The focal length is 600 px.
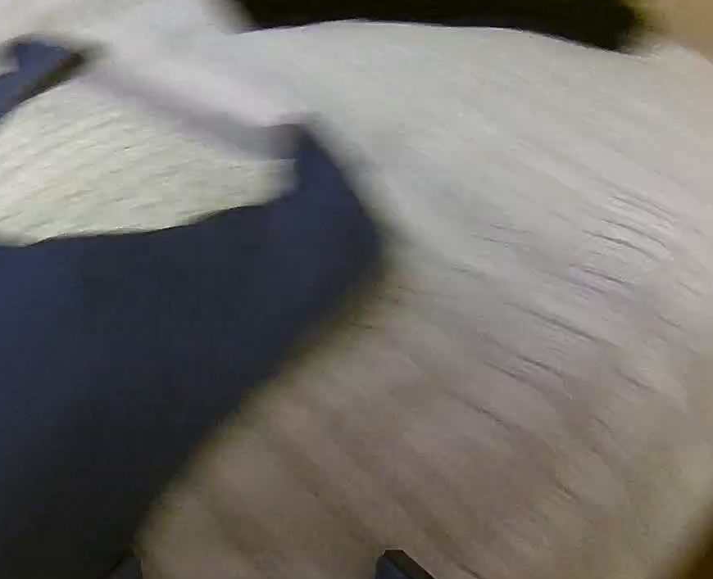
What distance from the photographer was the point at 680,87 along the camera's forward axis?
401 millimetres

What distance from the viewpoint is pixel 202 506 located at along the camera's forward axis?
0.169m

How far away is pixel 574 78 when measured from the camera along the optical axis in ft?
1.208

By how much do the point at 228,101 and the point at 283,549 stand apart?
0.778 ft

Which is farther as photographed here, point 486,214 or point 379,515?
point 486,214

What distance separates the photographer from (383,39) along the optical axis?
373 millimetres

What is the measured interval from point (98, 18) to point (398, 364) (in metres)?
0.357

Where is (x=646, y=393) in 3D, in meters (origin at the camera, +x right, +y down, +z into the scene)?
(0.111, 0.033, 0.211)

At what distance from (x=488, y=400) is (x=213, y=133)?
186 mm

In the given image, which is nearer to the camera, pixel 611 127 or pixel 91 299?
pixel 91 299

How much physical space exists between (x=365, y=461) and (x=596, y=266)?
138 mm

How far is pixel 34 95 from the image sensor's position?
319 mm

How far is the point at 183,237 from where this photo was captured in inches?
9.52

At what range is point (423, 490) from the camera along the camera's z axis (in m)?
0.180

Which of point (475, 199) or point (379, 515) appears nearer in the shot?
point (379, 515)

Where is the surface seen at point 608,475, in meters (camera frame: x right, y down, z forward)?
(0.088, 0.058, 0.189)

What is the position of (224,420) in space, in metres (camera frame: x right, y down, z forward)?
(-0.042, 0.042, 0.189)

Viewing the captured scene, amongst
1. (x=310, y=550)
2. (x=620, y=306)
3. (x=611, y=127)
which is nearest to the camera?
(x=310, y=550)

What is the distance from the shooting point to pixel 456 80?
0.346 m

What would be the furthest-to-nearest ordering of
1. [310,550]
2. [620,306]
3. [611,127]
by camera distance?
[611,127] > [620,306] > [310,550]

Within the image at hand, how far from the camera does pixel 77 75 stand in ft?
1.101

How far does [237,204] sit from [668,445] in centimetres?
19.7

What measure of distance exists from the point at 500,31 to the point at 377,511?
0.346 metres
